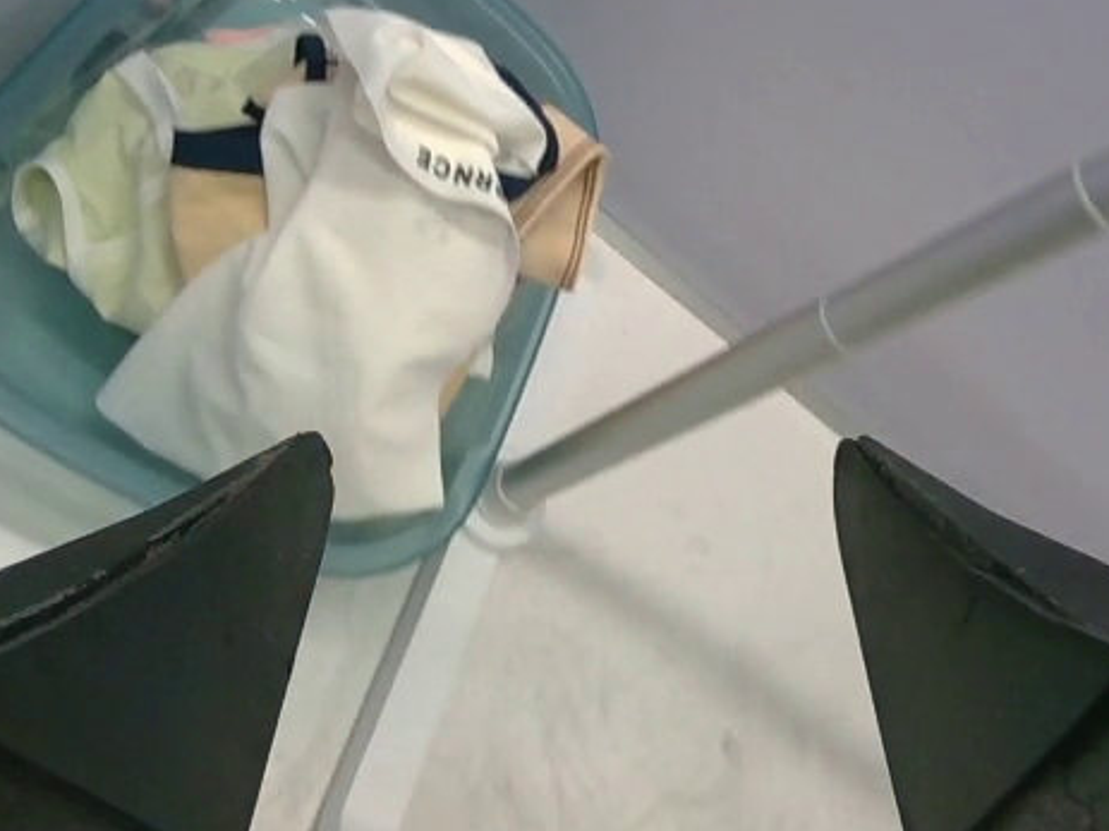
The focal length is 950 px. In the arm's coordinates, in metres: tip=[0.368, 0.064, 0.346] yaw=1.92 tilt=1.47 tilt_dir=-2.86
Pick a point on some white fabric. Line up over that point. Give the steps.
White fabric: at (331, 324)
Going straight down, the gripper lands at: (143, 734)
Offset right in the picture ≈ 0.008 m
Offset up in the picture ≈ 0.136 m
Picture right, in the arm's axes = (cos(yaw), sin(yaw)) = (cos(1.92), sin(1.92)) = (-0.342, 0.940)
Picture up, in the arm's axes = (-sin(yaw), cos(yaw)) = (-0.940, -0.342)
Move = offset right × picture right + offset up × picture up = 0.008 × (-0.342, 0.940) + 0.136 × (-0.940, -0.342) = (-0.131, -0.039) m
Goal = tip + move = (0.368, 0.064) + (-0.131, -0.039) = (0.237, 0.025) m
Length of the move = √((-0.131)² + (-0.039)²) = 0.137 m
Lined up before the move (within 0.02 m)? 0.137 ≥ 0.02, so no
